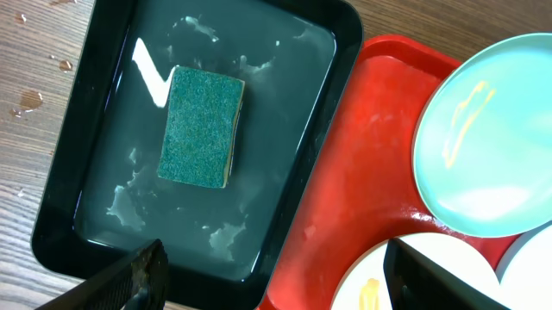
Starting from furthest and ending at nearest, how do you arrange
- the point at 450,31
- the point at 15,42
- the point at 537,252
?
the point at 537,252 > the point at 450,31 > the point at 15,42

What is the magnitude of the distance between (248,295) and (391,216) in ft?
0.515

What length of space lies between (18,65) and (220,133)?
176mm

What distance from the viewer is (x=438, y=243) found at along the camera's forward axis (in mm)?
270

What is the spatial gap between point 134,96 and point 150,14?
69 millimetres

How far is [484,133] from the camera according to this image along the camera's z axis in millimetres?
267

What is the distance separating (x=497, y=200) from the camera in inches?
11.09

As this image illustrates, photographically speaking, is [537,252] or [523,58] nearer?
[523,58]

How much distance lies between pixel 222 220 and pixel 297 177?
82mm

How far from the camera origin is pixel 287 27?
0.240m

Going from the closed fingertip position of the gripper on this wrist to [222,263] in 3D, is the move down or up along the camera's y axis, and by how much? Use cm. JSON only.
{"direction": "down", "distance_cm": 7.0}

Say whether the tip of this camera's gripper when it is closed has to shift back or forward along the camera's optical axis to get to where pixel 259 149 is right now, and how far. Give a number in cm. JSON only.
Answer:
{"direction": "forward", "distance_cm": 15.9}

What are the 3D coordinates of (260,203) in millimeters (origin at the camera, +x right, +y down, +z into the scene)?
(-15, 45, 262)

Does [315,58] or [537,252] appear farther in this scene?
[537,252]

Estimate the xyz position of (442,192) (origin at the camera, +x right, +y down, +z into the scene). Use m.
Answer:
(0.164, 0.037, 0.274)

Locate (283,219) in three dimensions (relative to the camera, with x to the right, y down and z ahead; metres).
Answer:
(0.006, 0.057, 0.250)

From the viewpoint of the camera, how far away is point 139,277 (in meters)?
0.078

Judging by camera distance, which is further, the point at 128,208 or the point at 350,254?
the point at 350,254

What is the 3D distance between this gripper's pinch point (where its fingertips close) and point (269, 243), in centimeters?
17.2

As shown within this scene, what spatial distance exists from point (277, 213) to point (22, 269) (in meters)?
0.237

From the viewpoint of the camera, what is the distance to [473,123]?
26.3cm

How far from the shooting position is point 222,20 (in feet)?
0.770

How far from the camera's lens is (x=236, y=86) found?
217 mm

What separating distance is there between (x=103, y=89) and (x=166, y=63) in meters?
0.054

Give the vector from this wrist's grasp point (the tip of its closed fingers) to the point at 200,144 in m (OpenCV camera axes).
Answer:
(-0.059, -0.042, 0.125)

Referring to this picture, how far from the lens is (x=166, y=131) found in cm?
22.1

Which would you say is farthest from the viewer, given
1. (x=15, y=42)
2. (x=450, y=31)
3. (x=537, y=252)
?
(x=537, y=252)
